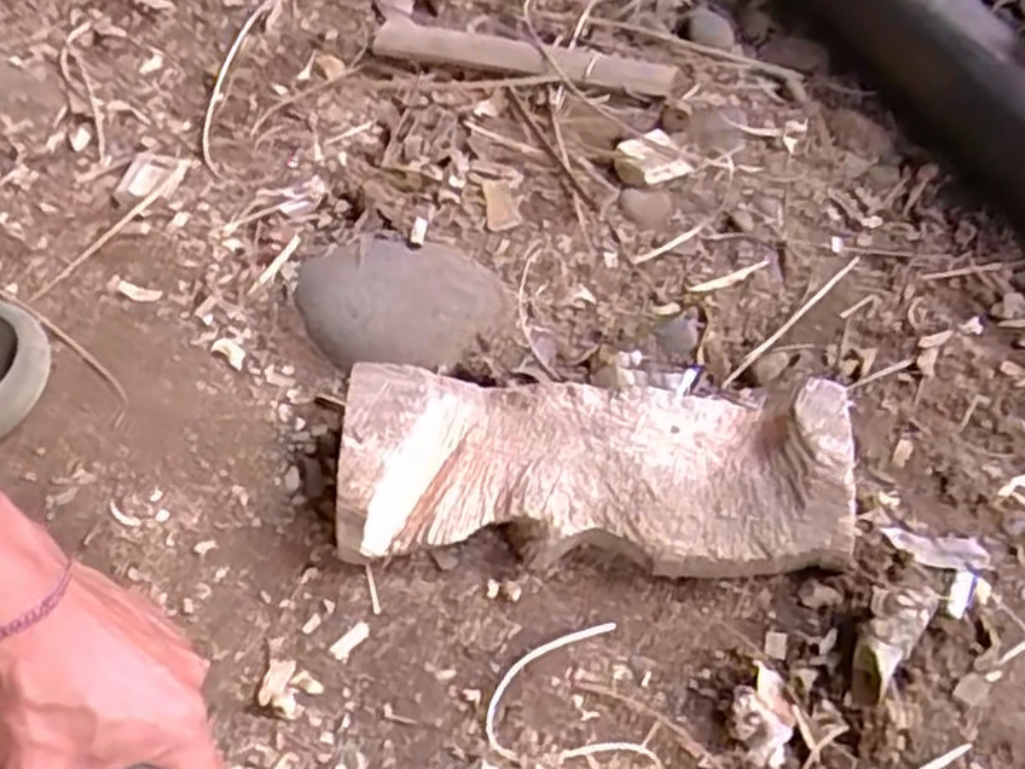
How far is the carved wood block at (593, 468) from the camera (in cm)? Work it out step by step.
Edge pixels: (338, 462), (855, 481)
Physical size ≈ 30.0 cm
Size in pixels = √((855 − 338)² + (481 − 462)²) = 517 px
Focal length ≈ 940 px
Distance from the camera = focal length × physical size / size in pixels = 940 × 30.0 / 517 = 54.5 cm
